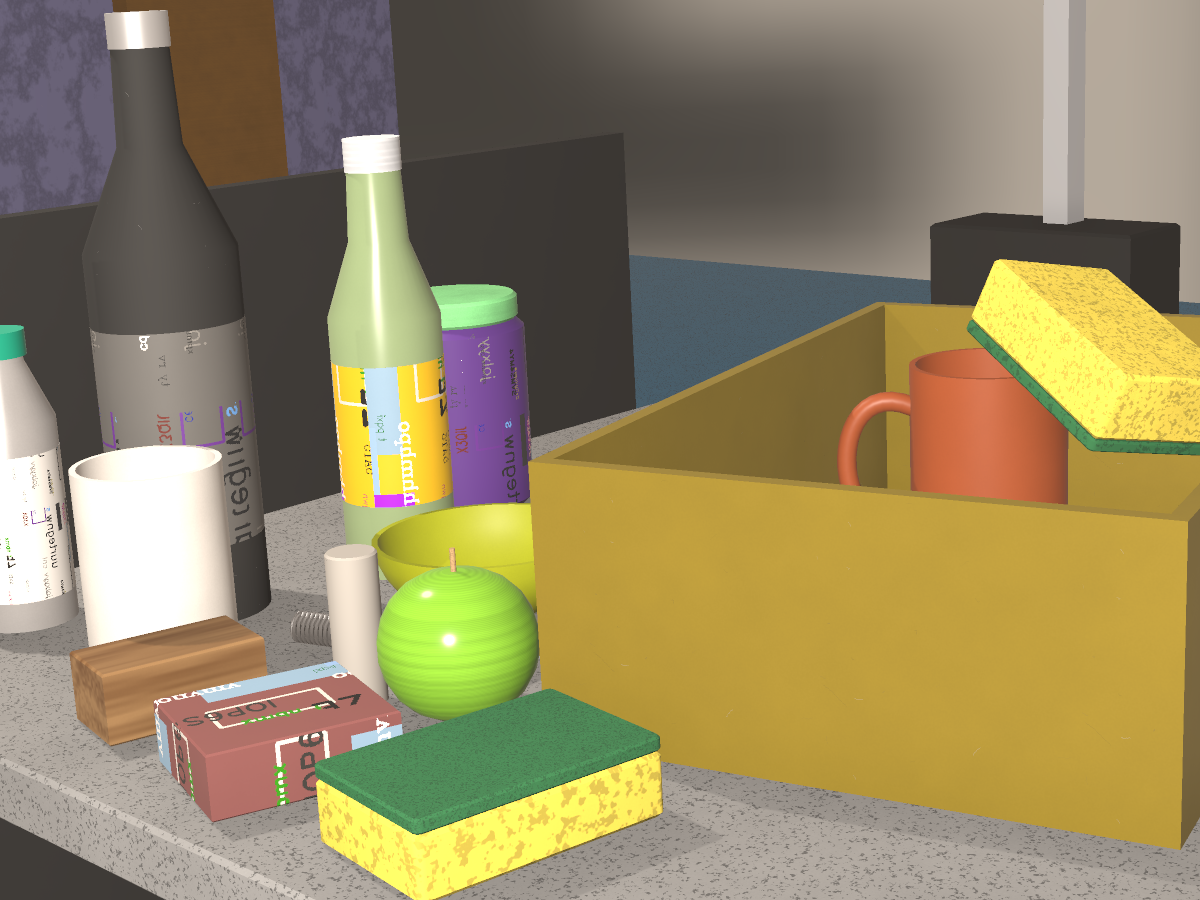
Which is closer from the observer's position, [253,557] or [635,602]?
[635,602]

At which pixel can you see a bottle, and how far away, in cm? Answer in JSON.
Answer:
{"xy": [386, 356], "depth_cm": 101.4}

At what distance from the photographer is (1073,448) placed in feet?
3.482

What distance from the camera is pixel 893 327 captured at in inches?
43.15

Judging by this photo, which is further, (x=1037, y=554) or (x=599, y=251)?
(x=599, y=251)

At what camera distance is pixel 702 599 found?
0.760 metres

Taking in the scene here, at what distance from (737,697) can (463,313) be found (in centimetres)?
41.9

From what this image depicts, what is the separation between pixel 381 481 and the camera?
103.0cm

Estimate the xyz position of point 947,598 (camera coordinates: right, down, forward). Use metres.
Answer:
(0.126, 0.054, 0.709)

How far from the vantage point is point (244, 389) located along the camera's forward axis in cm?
97.9

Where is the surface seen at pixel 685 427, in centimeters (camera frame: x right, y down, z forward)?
(3.9, -1.0, 89.0)

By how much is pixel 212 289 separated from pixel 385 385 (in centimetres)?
11.1

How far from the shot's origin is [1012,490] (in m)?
0.949

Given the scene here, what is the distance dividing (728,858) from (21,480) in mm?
449

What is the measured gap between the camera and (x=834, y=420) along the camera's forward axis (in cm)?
104.4

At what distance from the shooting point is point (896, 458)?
1114 mm

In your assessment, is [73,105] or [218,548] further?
[73,105]

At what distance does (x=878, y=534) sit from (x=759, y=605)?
0.194 feet
